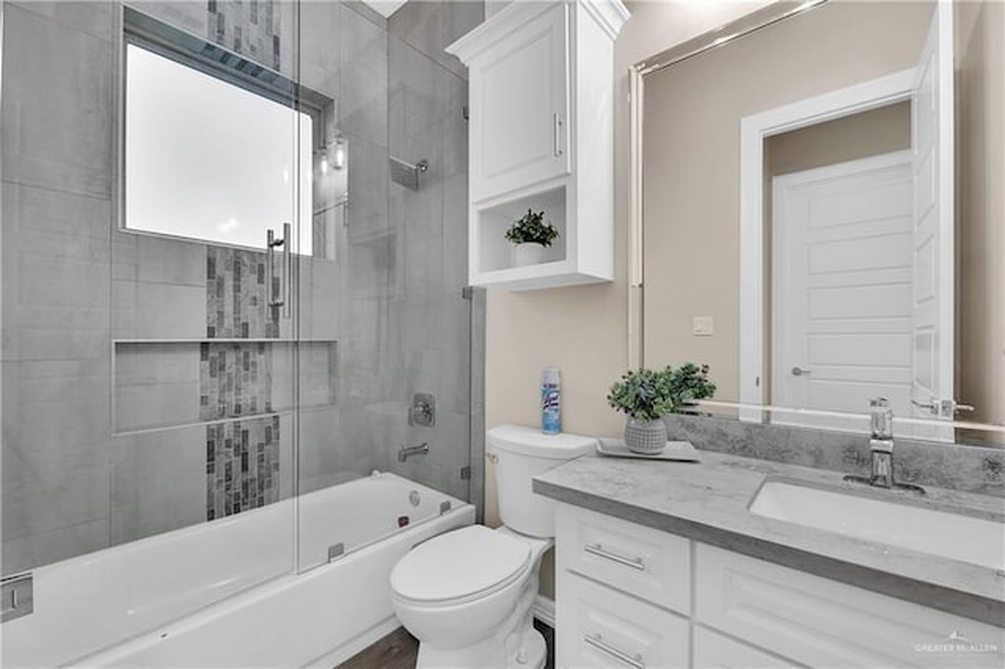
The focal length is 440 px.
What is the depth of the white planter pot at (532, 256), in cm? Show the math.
Endpoints: (514, 253), (545, 253)
Actual size ≈ 11.2 cm
Size in the image = 545 - 514 = 31 px
Depth = focal length · actual size / size in the image = 440 · 11.2 / 31 = 159.0 cm
